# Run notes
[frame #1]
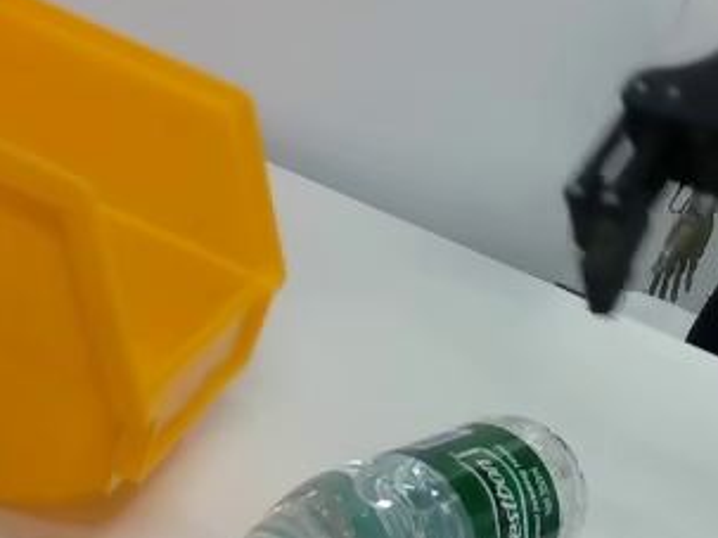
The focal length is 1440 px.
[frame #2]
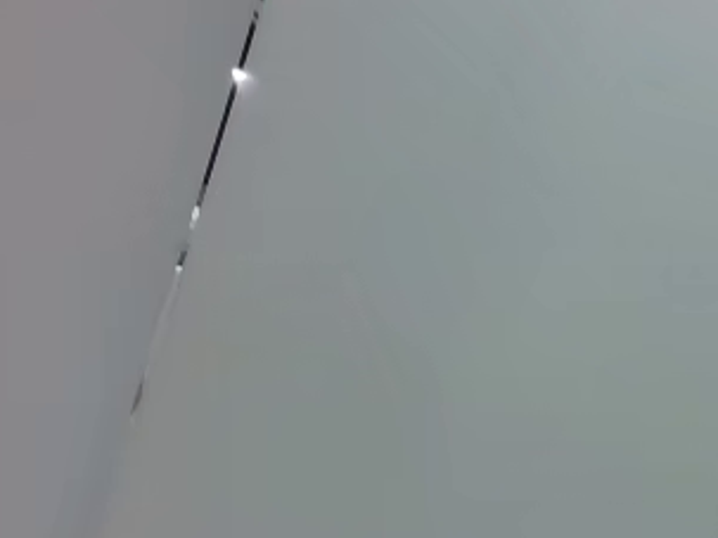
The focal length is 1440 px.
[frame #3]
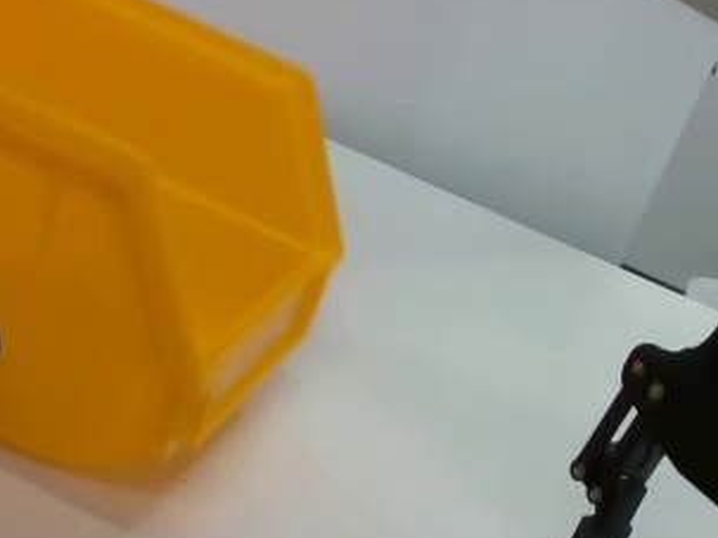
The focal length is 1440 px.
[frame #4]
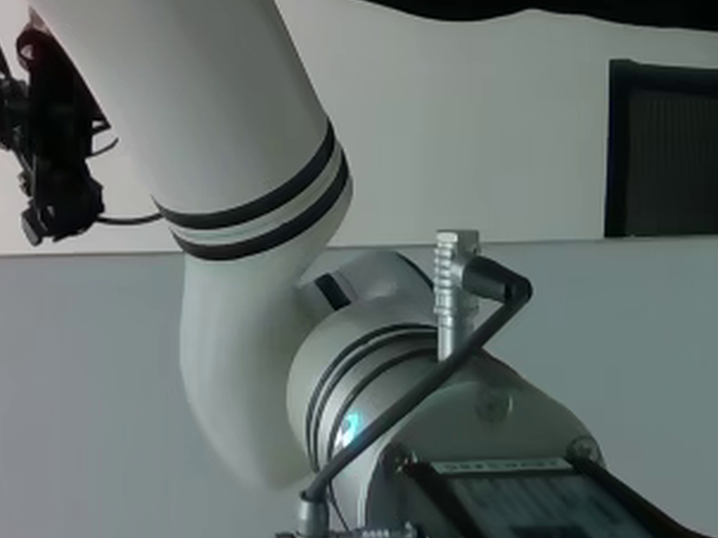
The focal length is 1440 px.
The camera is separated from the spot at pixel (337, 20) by 252.0 cm.
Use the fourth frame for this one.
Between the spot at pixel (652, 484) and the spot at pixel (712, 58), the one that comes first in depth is the spot at pixel (652, 484).
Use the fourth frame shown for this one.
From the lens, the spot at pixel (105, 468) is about 76.4 cm away.
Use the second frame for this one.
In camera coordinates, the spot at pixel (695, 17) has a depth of 85.4 cm.
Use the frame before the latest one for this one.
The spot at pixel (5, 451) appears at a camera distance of 47.5 cm.
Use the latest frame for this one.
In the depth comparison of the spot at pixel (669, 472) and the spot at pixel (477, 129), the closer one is the spot at pixel (669, 472).
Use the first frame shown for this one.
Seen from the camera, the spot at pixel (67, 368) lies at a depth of 42.4 cm.
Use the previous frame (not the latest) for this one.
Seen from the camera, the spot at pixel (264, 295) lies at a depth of 49.8 cm.
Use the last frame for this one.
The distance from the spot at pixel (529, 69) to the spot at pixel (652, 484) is 180.1 cm.
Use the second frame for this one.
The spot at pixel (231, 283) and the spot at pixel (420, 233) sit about 11.5 cm from each other.
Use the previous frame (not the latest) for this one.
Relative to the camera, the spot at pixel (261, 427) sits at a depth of 54.3 cm.
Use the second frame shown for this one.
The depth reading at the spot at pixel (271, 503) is 83.2 cm.
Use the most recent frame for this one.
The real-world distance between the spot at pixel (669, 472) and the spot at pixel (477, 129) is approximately 178.9 cm.
